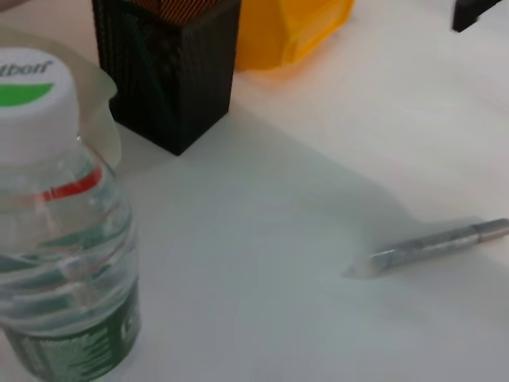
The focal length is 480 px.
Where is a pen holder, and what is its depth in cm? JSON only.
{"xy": [171, 64], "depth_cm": 30.1}
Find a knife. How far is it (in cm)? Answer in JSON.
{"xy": [433, 247], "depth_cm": 32.6}
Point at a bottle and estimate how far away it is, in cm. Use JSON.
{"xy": [56, 239], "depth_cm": 15.5}
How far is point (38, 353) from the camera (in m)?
0.19
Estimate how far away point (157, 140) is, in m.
0.36
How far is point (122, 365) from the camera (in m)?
0.25
